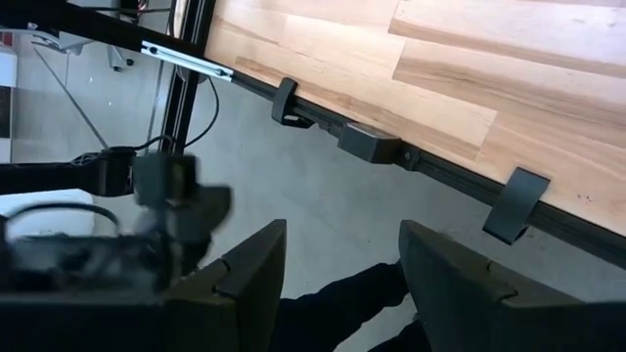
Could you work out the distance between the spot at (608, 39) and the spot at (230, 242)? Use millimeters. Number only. 2082
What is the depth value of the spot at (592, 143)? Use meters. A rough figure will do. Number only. 0.23
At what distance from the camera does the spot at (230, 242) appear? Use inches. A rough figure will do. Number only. 82
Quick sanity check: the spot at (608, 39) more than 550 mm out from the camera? no
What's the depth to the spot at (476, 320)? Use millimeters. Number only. 63
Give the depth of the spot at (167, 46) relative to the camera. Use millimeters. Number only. 546
